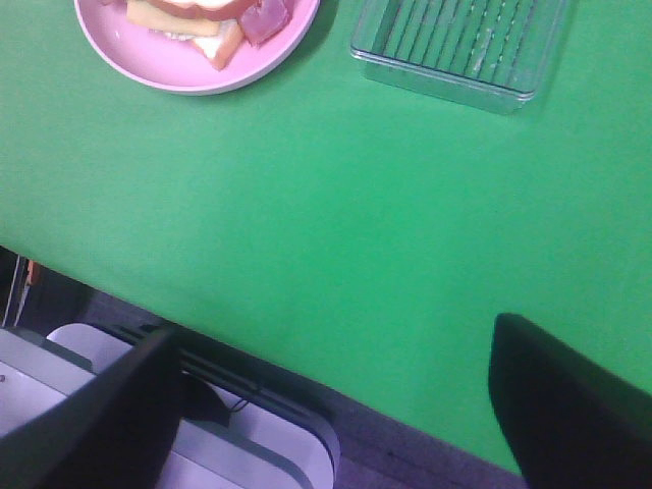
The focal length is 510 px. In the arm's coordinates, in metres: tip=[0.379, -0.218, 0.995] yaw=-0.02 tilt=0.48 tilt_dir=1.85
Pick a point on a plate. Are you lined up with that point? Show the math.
Plate: pixel (168, 65)
Spot straight below the gripper: (369, 299)
Gap right in the image ≈ -0.165 m
Gap up in the image ≈ 0.188 m
Image right, in the arm's axes = (cos(yaw), sin(yaw)) = (cos(-0.02), sin(-0.02)) = (1.000, -0.020)
Image up, in the arm's axes = (-sin(yaw), cos(yaw)) = (0.020, 1.000)
Move = gap right × image right + gap up × image up = -0.165 × (1.000, -0.020) + 0.188 × (0.020, 1.000) = (-0.161, 0.191) m
Target = tip + move = (0.379, -0.218) + (-0.161, 0.191) = (0.218, -0.027) m
Length of the move = √((-0.161)² + 0.191²) = 0.250 m
Lined up (within 0.02 m)? 0.250 ≥ 0.02, so no
